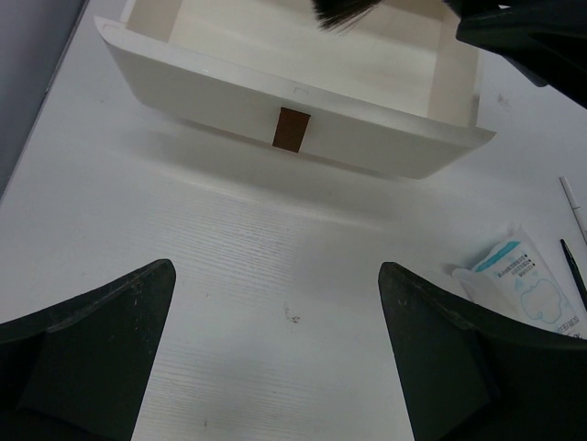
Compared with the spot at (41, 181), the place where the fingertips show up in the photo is lower.
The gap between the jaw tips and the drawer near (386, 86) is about 23 cm.
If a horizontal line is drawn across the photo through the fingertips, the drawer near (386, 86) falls above it.
